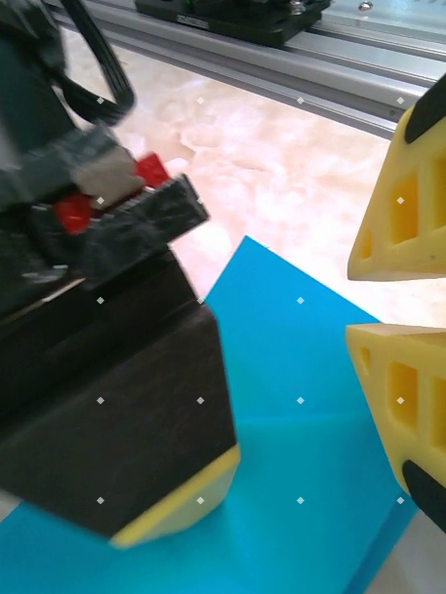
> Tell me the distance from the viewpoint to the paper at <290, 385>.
About 13.8 cm.
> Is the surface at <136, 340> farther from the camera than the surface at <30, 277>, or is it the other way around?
The surface at <136, 340>.
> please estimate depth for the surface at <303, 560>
About 10.7 cm.
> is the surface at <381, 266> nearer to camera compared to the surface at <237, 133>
Yes.
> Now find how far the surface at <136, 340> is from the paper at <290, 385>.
About 7.6 cm.
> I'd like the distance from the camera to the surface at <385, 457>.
About 11.8 cm.
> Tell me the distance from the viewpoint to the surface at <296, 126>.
About 22.9 cm.
